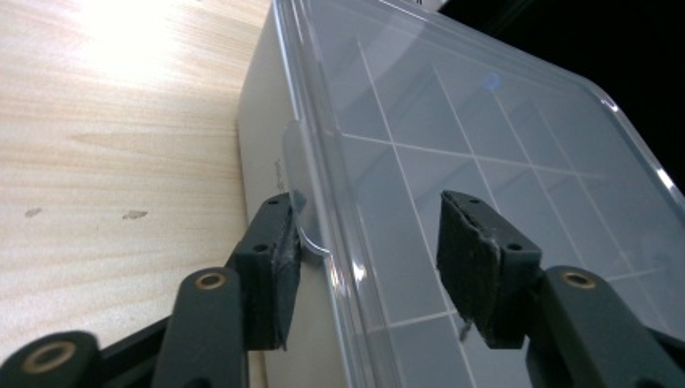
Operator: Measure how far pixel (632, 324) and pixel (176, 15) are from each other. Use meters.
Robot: Approx. 0.256 m.
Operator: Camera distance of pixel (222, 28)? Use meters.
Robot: Approx. 0.231 m.
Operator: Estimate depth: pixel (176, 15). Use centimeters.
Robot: Approx. 21.6 cm.
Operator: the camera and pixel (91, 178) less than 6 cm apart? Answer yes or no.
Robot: No.
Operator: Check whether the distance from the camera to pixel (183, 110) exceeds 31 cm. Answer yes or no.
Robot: No.
